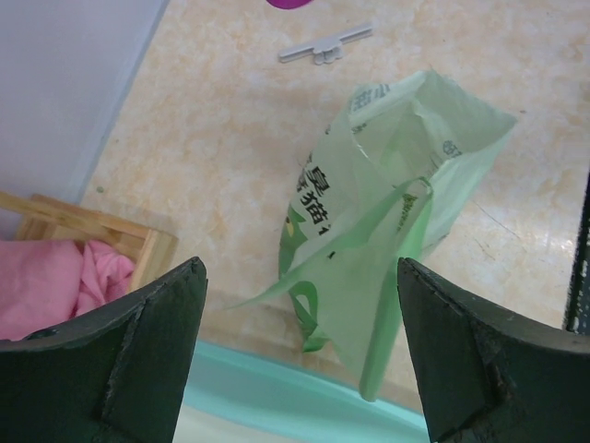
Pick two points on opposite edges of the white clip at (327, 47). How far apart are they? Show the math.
True span ≈ 3.6 cm
Edges: (324, 38), (332, 61)
Span in the image = √((332 − 324)² + (61 − 38)²) = 24 px
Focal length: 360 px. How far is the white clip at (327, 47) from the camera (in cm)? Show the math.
Distance from the camera = focal length × true span ÷ span in the image = 360 × 3.6 ÷ 24 = 54.0 cm
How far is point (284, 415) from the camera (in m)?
0.305
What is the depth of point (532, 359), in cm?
6.2
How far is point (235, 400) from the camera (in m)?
0.310
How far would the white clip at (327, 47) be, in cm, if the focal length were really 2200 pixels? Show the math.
Distance from the camera = focal length × true span ÷ span in the image = 2200 × 3.6 ÷ 24 = 330.0 cm
